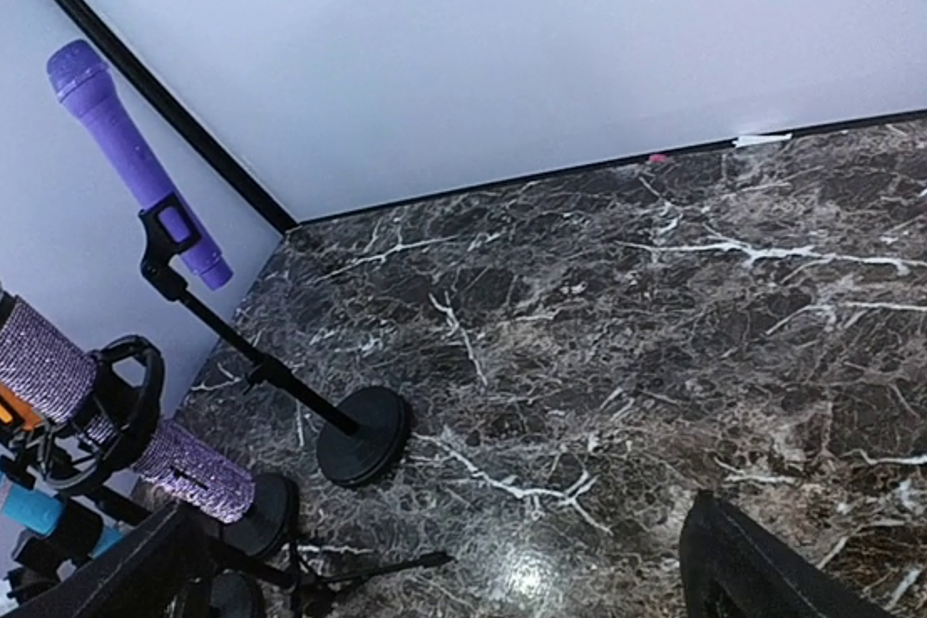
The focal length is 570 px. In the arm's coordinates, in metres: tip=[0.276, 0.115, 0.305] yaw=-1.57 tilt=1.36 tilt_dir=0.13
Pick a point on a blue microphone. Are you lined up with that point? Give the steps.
Blue microphone: at (42, 511)
Spot straight below the gripper: below the picture
Error right in the picture ≈ -0.412 m
Error up in the picture ≈ 0.092 m
Picture right, in the arm's axes = (cos(yaw), sin(yaw)) = (cos(-1.57), sin(-1.57)) = (0.001, -1.000)
Picture up, in the arm's axes = (-sin(yaw), cos(yaw)) = (1.000, 0.001)
Move = error right × picture right + error up × picture up = -0.412 × (0.001, -1.000) + 0.092 × (1.000, 0.001) = (0.092, 0.412) m
New position = tip + move = (0.276, 0.115) + (0.092, 0.412) = (0.368, 0.527) m
Distance to move = √(0.092² + 0.412²) = 0.422 m
Lined up (within 0.02 m)? 0.422 ≥ 0.02, so no
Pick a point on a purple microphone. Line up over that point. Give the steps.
Purple microphone: at (79, 76)
Spot straight below the gripper: below the picture
Error right in the picture ≈ -0.241 m
Error up in the picture ≈ 0.312 m
Picture right, in the arm's axes = (cos(yaw), sin(yaw)) = (cos(-1.57), sin(-1.57)) = (0.001, -1.000)
Picture up, in the arm's axes = (-sin(yaw), cos(yaw)) = (1.000, 0.001)
Move = error right × picture right + error up × picture up = -0.241 × (0.001, -1.000) + 0.312 × (1.000, 0.001) = (0.312, 0.241) m
New position = tip + move = (0.276, 0.115) + (0.312, 0.241) = (0.588, 0.356) m
Distance to move = √(0.312² + 0.241²) = 0.394 m
Lined up before the move (within 0.02 m)? 0.394 ≥ 0.02, so no
